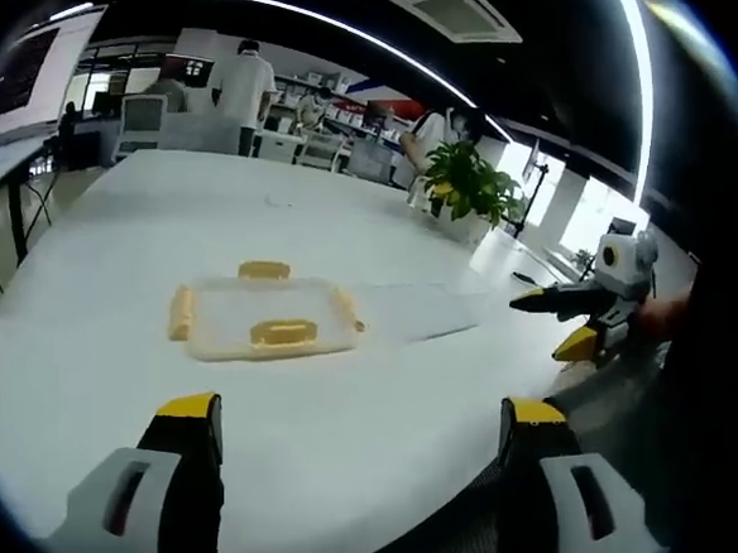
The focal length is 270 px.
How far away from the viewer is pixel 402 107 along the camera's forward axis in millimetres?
5178

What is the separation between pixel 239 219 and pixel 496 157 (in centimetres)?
686.7

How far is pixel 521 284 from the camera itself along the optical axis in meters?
0.75

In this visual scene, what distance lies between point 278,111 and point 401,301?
5.75m

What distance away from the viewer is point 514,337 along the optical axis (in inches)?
16.58

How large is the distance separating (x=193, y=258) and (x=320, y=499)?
304mm

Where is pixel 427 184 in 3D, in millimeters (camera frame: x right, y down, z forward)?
(219, -340, 940)

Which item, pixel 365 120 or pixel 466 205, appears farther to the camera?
pixel 365 120

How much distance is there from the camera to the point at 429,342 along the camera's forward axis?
12.84 inches

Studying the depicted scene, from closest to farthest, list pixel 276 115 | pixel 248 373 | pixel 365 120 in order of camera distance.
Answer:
pixel 248 373, pixel 365 120, pixel 276 115

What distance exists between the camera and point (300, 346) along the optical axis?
0.23 meters

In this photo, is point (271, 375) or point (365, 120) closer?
point (271, 375)

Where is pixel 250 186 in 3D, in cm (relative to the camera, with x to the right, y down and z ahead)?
(-30.4, -23.3, 61.5)

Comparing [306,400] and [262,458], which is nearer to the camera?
[262,458]

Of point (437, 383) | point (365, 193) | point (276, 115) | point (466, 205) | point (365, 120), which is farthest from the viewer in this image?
point (276, 115)

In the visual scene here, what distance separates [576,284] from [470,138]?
5.247 ft

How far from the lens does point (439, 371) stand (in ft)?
0.93

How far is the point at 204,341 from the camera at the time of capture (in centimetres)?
19.9

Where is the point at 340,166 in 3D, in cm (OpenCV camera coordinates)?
(-36.1, -141.2, 321.0)

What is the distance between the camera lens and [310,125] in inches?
174.39

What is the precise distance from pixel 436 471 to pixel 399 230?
2.017 feet

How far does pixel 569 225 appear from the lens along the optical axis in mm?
4414

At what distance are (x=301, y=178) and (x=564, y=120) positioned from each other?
5091 millimetres
